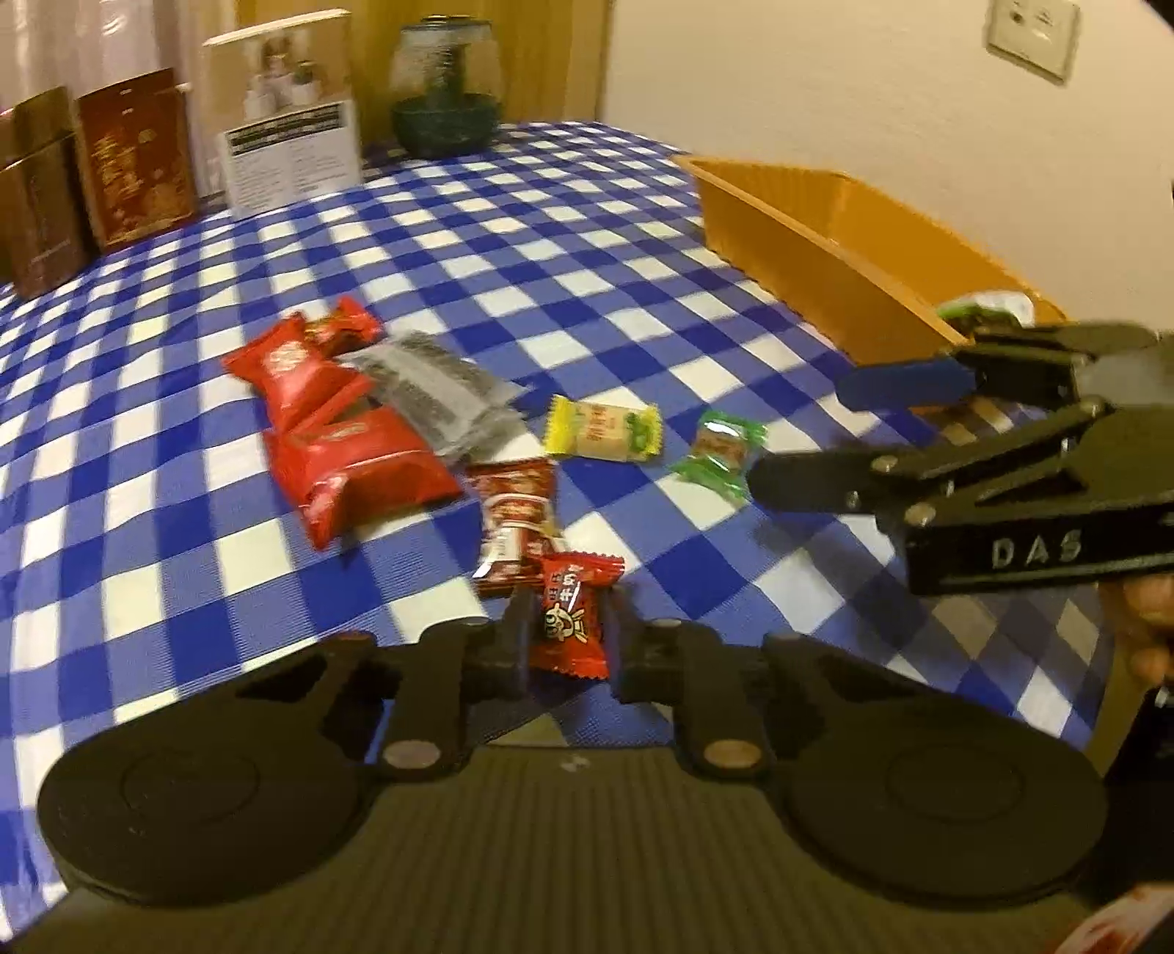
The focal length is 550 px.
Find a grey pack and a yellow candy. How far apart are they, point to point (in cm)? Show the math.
Grey pack: pixel (432, 393), depth ≈ 21.7 cm
Yellow candy: pixel (602, 428), depth ≈ 21.9 cm
Difference in the image plane ≈ 7.0 cm
Depth difference = 21.9 - 21.7 = 0.2 cm
Distance = √(difference in the image plane² + depth difference²) = √(7.0² + 0.2²) = 7.0 cm
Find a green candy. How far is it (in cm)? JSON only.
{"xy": [720, 456], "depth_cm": 21.0}
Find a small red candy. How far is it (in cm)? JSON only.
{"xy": [573, 613], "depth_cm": 14.9}
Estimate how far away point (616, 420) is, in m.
0.223
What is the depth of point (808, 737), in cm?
6.6
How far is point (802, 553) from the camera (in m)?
0.193
